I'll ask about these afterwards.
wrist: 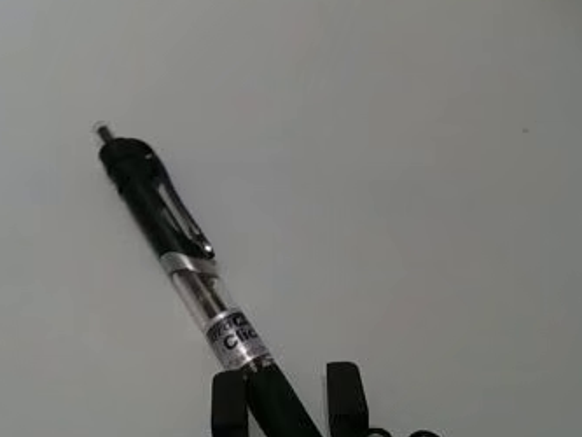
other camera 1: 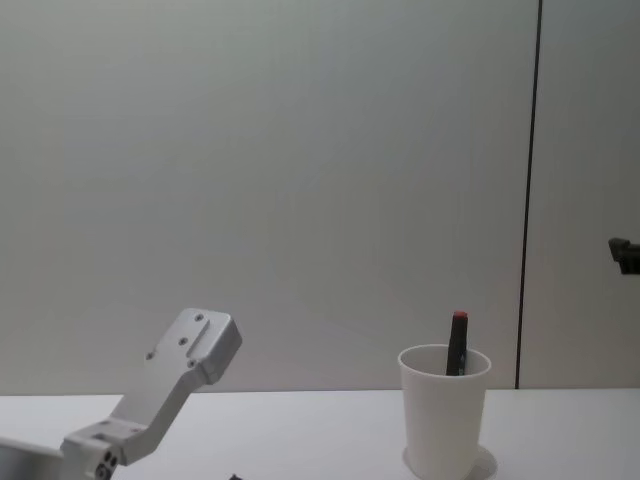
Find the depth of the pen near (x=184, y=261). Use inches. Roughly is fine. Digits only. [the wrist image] 8
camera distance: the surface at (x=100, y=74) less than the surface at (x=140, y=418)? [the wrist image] nope
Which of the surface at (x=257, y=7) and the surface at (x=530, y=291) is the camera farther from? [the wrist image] surface at (x=257, y=7)
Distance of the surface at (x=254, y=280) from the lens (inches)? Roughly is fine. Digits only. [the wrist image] 8
